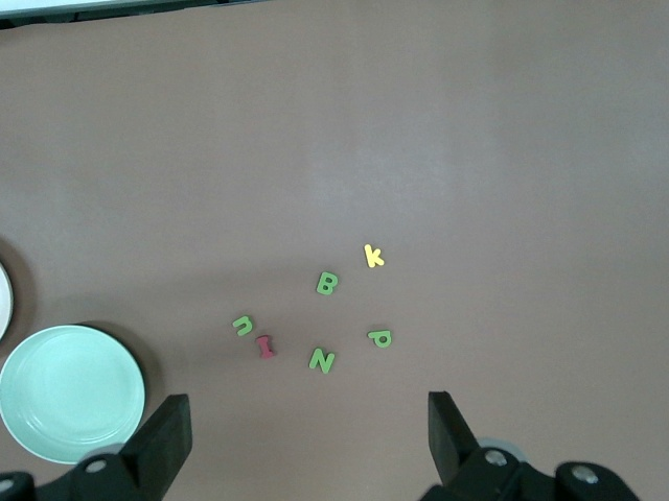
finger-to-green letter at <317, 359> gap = 43.4 cm.
